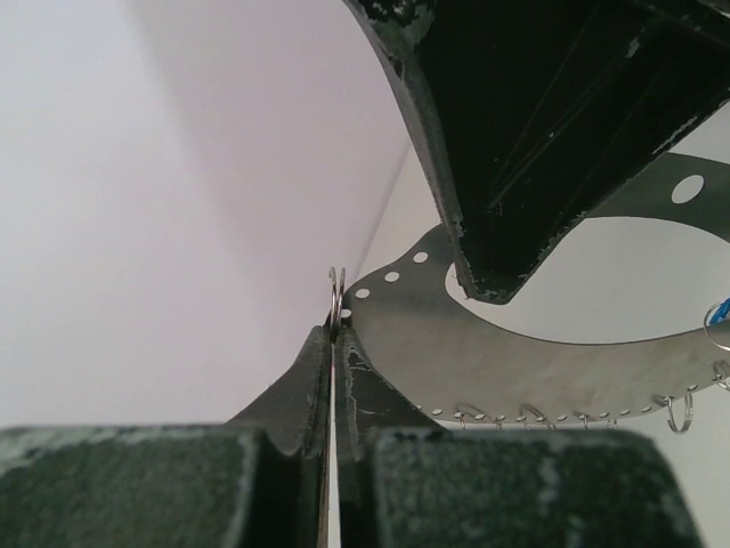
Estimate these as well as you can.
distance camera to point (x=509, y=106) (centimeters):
9.5
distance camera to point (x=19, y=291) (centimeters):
58.8
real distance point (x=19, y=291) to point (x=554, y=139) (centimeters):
67.9
